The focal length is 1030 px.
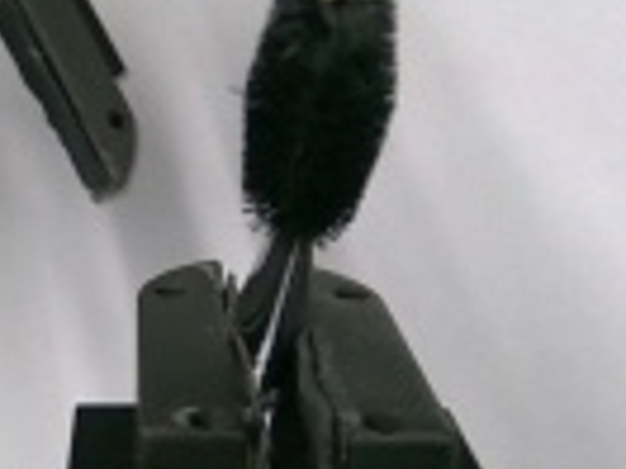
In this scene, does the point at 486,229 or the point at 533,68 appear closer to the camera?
the point at 486,229

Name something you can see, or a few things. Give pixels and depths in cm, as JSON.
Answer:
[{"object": "slim black brush", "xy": [315, 130], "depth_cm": 8.3}]

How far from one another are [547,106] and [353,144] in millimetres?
209

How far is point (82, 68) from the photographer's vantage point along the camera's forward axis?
173 mm

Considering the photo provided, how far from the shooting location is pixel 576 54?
0.29m

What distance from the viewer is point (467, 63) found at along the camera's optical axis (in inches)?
11.70

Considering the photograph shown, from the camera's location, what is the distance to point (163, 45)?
31.7cm

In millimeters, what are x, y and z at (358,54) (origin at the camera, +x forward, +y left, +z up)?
(80, -3, 14)

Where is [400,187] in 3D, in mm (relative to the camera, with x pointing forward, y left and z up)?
(274, -21, 12)

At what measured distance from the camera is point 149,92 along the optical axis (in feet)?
1.00

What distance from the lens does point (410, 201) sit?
0.892 ft

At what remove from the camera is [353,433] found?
0.08 metres

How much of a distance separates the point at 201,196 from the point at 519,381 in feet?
0.32

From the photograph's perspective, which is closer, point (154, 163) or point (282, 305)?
point (282, 305)

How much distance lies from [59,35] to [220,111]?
0.13m

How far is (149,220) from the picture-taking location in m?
0.28

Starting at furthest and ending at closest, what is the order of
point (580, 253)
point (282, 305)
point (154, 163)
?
point (154, 163) > point (580, 253) > point (282, 305)
